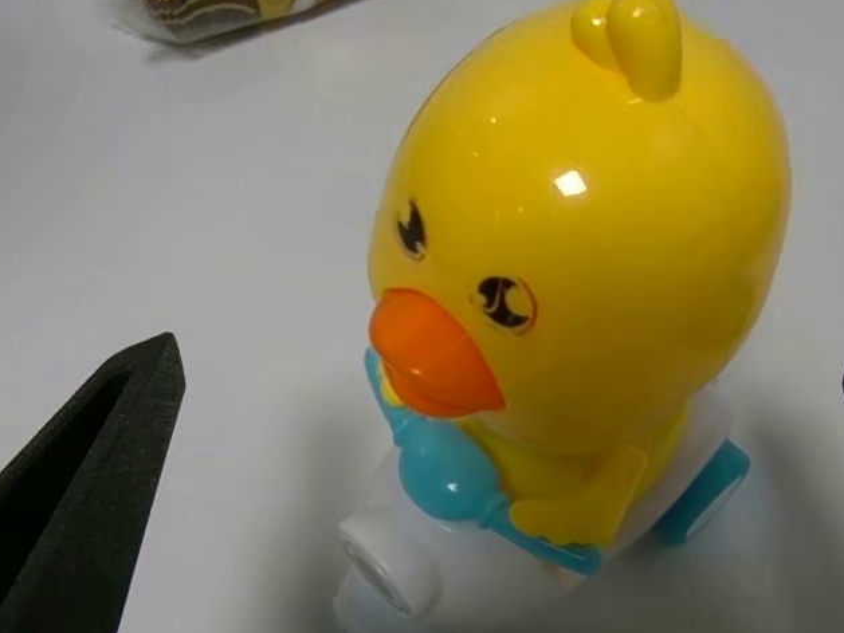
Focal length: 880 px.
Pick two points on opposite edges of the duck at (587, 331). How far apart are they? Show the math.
Actual size: about 4.7 cm
Edge pixels: (373, 308), (740, 348)
Apparent size = sqrt((740 - 373)^2 + (348 - 308)^2) = 369 px
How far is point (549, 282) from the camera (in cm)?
9.8
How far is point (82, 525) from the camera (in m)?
0.09
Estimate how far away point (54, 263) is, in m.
0.25
